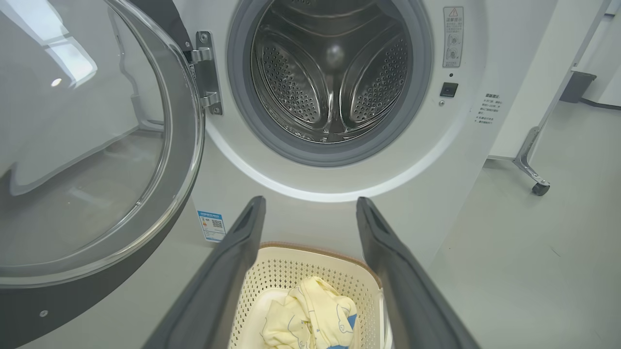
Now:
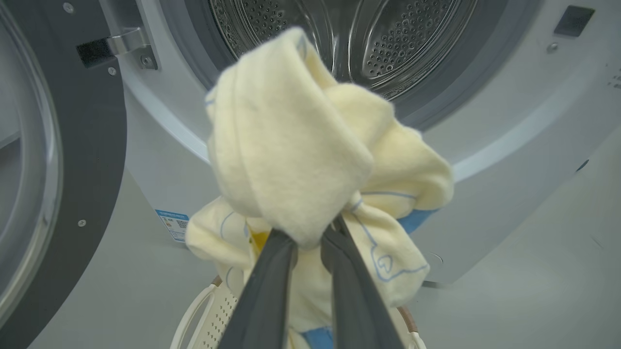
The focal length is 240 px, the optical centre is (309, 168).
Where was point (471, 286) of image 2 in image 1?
[441, 281]
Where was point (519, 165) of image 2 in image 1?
[440, 172]
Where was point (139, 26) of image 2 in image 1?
[216, 91]
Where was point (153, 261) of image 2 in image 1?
[187, 257]
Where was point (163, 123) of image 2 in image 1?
[219, 146]
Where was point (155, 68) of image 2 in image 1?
[220, 114]
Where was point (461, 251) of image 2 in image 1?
[421, 242]
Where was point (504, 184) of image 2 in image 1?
[434, 185]
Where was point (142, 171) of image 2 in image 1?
[196, 180]
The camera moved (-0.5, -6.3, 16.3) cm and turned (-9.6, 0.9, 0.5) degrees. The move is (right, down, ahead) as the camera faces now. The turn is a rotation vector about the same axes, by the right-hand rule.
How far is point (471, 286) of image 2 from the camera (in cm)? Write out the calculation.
Same point in image 1: (441, 281)
Lens distortion: small
With the camera's turn undone = (441, 281) rotated by (9.6, -0.9, -0.5) degrees = (429, 233)
Shift in y = 233 − 286 = -53 px
Pixels from centre = 233 − 168 = 65 px
Depth = (focal length × move down − pixels from centre × move ahead) ÷ shift = (240 × (-6.3) − 65 × 16.3) ÷ (-53) = (-1512 − 1059.5) ÷ (-53) = -2571.5 ÷ (-53) = 48.5 cm
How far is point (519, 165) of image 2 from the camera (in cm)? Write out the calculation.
Same point in image 1: (440, 172)
Lens distortion: too large to triangulate
Estimated depth ≈ 25.3 cm
